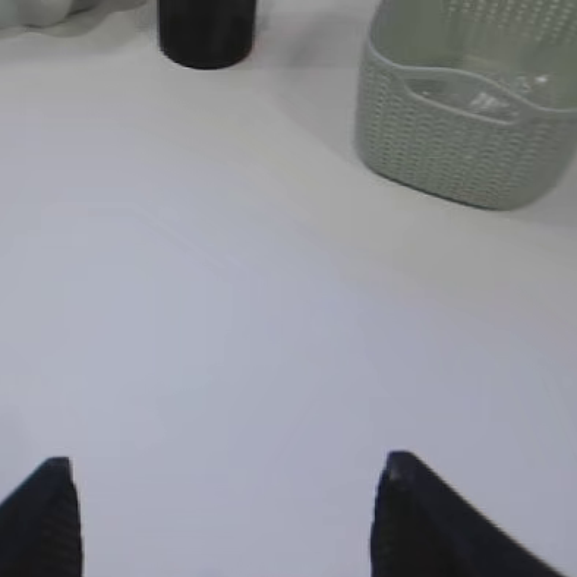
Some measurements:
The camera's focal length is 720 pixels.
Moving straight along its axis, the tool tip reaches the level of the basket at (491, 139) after 34.1 centimetres.
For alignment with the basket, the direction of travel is right.
